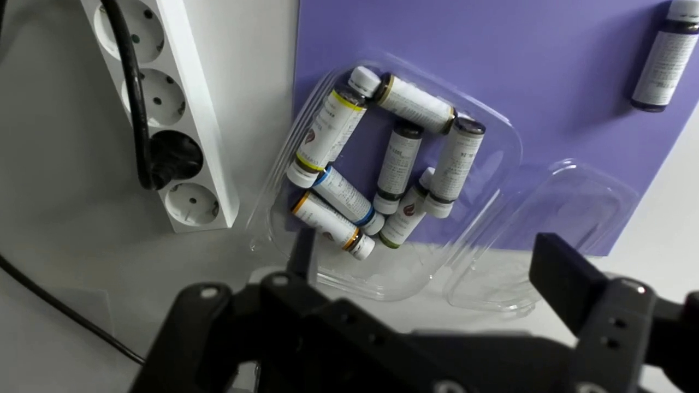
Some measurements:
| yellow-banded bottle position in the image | column 332, row 128 |
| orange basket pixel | not in the image |
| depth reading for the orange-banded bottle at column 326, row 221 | 343 mm |
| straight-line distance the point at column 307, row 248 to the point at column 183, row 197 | 222 mm |
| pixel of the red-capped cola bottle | not in this picture |
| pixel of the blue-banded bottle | column 344, row 198 |
